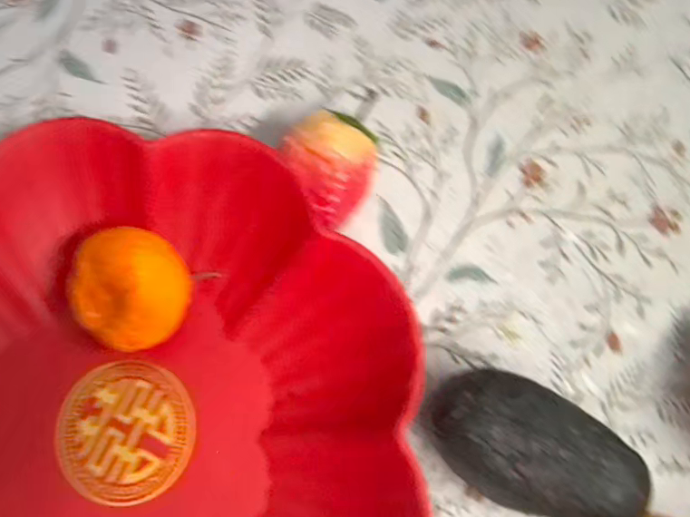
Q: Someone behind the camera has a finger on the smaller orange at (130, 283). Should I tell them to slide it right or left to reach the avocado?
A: right
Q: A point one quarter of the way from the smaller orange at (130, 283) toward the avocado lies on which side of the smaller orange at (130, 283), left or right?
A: right
